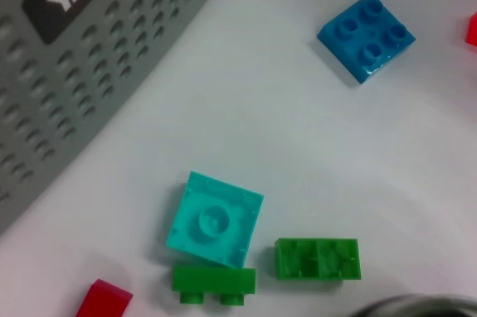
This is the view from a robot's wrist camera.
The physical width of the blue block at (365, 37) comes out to 3.2 cm.
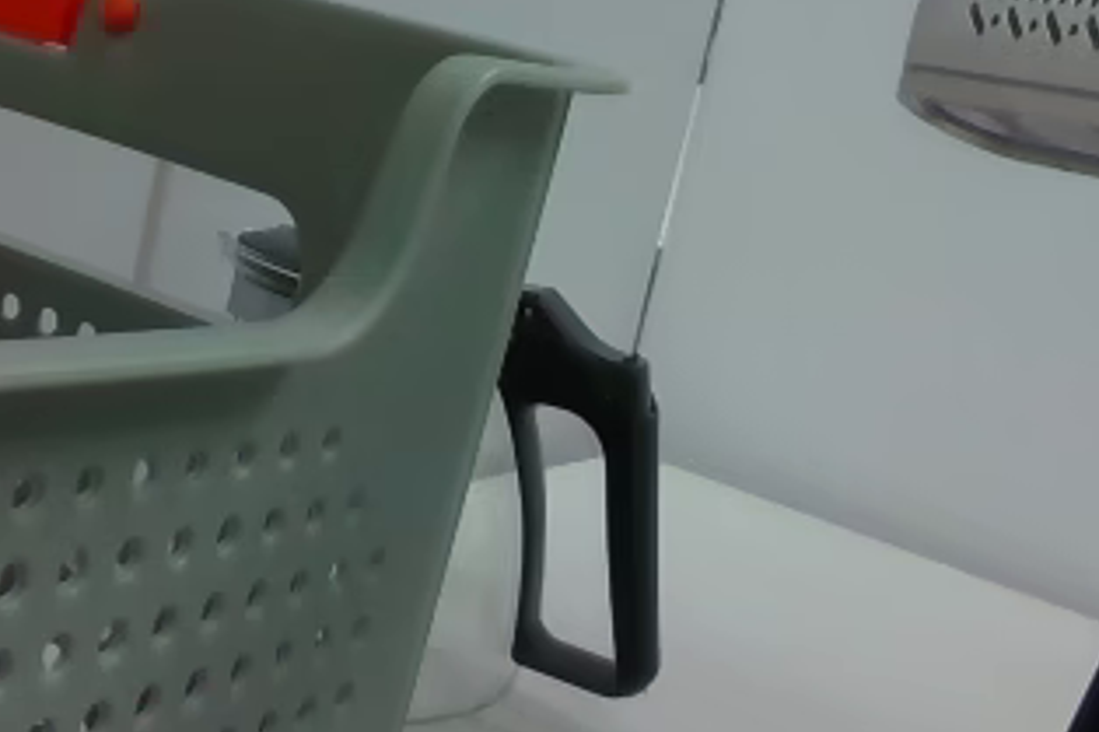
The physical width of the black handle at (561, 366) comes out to 3.8 cm.
